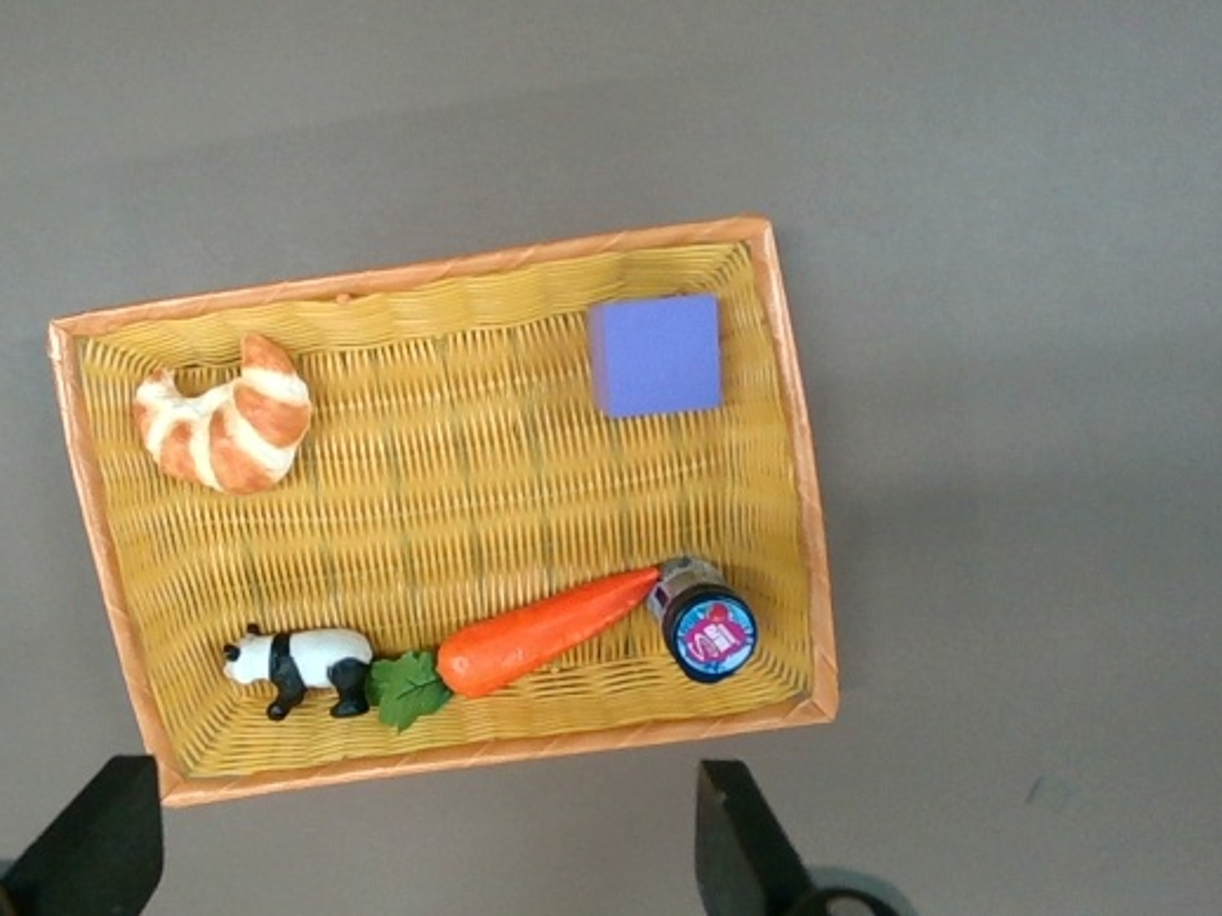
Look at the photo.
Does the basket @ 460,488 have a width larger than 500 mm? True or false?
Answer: False.
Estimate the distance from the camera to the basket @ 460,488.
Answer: 555 mm.
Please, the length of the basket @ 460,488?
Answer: 394 mm.
